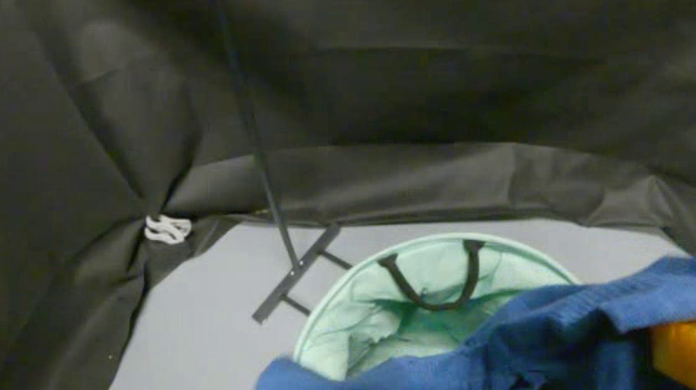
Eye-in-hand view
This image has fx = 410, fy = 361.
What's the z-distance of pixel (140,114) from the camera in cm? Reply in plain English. That's 71.6 cm.
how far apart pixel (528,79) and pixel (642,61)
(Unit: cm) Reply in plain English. roughly 23.5 cm
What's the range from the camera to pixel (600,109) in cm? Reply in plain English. That's 66.9 cm.
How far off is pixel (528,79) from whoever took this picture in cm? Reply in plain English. Roughly 64.7 cm.
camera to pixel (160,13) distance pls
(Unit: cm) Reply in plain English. The depth is 56.3 cm.
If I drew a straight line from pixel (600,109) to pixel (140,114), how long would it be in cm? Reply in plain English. It's about 90.7 cm.
